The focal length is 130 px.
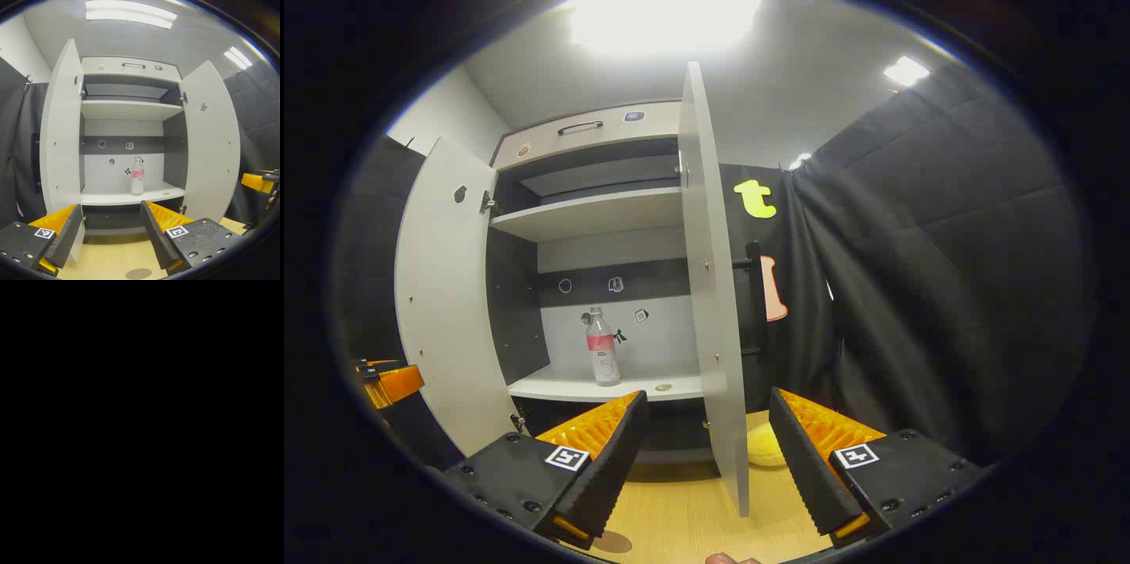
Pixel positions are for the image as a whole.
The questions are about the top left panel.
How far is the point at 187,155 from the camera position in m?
0.58

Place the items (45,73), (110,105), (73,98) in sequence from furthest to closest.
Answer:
1. (45,73)
2. (110,105)
3. (73,98)

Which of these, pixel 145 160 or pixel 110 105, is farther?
pixel 145 160

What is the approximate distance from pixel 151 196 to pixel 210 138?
0.37 meters

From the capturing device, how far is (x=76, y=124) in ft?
1.34

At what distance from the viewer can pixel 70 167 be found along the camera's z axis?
0.31 m

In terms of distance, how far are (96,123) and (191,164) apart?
58.6cm

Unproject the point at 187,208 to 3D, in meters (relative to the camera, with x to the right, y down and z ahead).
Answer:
(0.255, 0.358, 0.482)

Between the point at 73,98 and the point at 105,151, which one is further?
the point at 105,151

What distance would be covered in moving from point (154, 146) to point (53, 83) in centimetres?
69.7

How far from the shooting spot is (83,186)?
1.927 feet

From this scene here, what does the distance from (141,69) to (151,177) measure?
2.386 ft

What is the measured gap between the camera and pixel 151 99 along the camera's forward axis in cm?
82.6

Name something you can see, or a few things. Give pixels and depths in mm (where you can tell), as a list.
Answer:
- coaster [138, 274]
- bottle [137, 175]: 540 mm

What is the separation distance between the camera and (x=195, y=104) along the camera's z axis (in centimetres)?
51.1

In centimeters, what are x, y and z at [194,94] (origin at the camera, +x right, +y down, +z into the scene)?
(26.5, -23.4, 50.8)

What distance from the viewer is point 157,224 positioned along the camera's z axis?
98mm

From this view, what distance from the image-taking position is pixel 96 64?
50.1 centimetres
